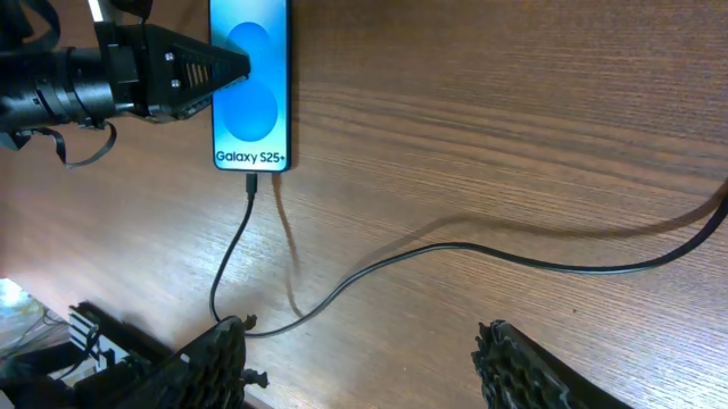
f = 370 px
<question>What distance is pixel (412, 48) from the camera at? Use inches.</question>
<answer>10.8 in</answer>
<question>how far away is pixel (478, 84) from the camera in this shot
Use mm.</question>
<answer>254 mm</answer>
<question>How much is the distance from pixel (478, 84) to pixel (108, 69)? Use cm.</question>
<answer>27.0 cm</answer>
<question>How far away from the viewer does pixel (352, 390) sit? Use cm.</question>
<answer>33.7 cm</answer>
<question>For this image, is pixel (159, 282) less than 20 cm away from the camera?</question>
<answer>no</answer>
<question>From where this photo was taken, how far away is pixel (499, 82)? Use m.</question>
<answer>0.247 m</answer>
